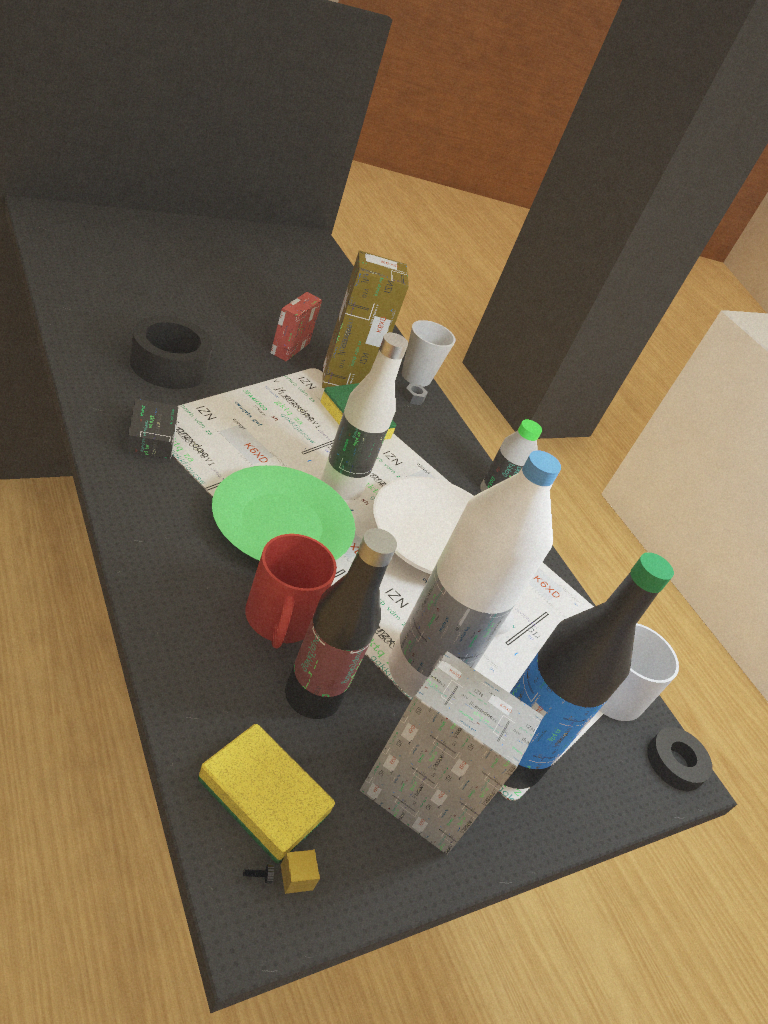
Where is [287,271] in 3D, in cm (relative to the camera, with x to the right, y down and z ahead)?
(-17.5, -43.7, 149.7)

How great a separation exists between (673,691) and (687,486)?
0.56 metres

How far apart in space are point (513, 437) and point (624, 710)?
0.40 meters

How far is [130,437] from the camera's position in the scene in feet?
3.31

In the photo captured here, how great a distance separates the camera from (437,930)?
4.529 ft

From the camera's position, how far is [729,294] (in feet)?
13.68

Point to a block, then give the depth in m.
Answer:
(300,871), 0.689 m

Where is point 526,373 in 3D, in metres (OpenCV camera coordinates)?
(0.436, -0.424, 2.517)

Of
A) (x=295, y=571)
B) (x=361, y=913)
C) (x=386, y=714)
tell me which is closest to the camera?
(x=361, y=913)

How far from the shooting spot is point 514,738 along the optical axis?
26.97 inches

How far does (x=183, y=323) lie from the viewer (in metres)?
1.18

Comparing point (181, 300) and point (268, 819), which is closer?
point (268, 819)

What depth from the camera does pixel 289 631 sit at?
0.87 meters

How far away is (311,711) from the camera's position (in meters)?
0.82

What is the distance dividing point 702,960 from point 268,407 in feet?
4.11

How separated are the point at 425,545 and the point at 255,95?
2.937ft

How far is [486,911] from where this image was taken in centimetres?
143.1

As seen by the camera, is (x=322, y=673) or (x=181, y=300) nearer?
(x=322, y=673)
